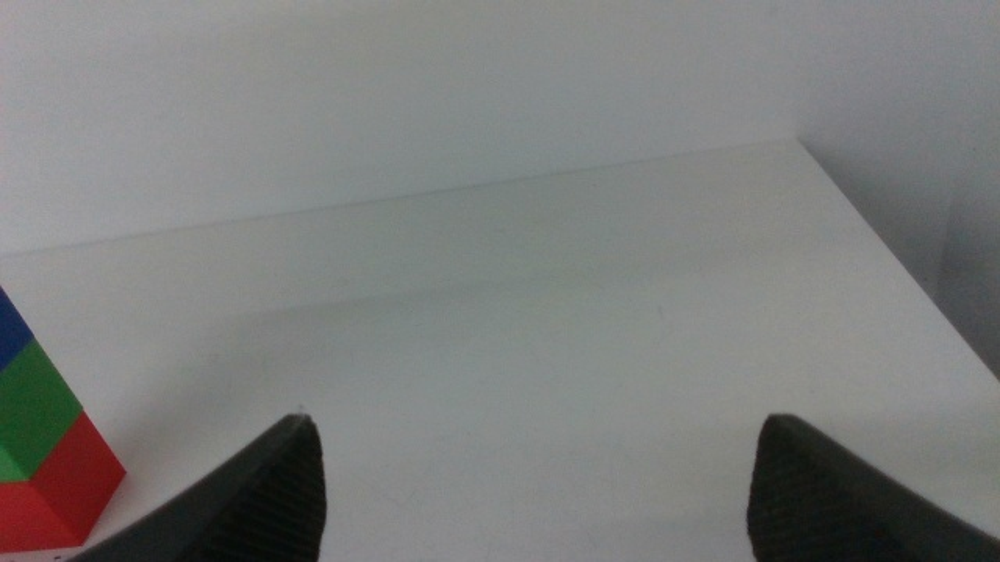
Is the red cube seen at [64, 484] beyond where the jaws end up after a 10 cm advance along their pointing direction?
yep
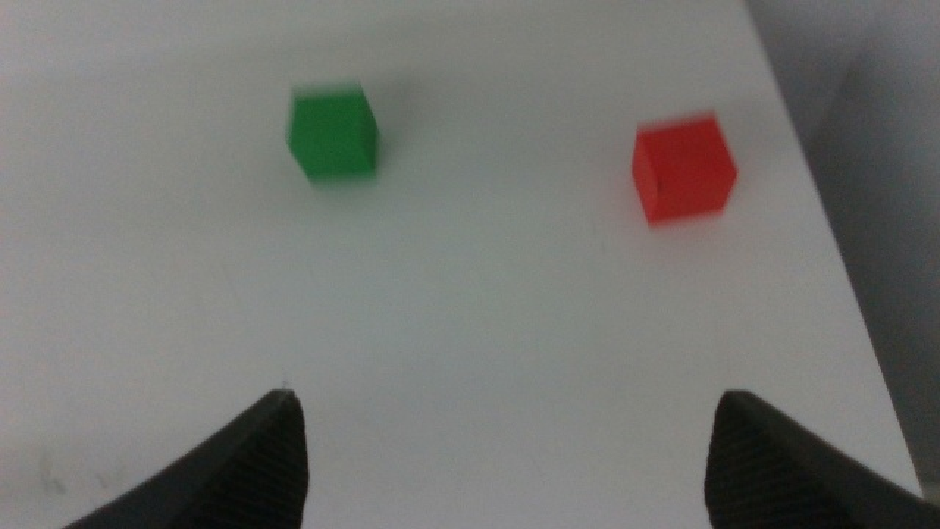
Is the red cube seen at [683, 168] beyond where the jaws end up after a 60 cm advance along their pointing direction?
nope
